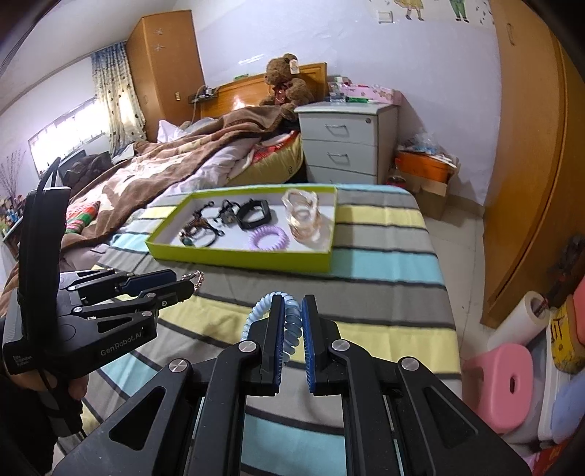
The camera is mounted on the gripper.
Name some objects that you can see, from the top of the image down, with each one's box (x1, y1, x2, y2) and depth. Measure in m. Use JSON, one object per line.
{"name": "brown teddy bear", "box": [260, 53, 314, 120], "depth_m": 0.989}
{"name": "gray drawer cabinet", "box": [295, 102, 398, 184], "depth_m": 0.903}
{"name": "brown blanket", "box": [0, 106, 283, 316], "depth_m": 0.761}
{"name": "green shallow box", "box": [146, 184, 337, 272], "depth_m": 0.253}
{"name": "clear beige coil bracelet", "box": [282, 189, 321, 242], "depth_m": 0.294}
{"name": "black smart band", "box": [236, 199, 271, 230], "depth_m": 0.356}
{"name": "purple coil hair tie", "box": [249, 225, 290, 251], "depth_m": 0.287}

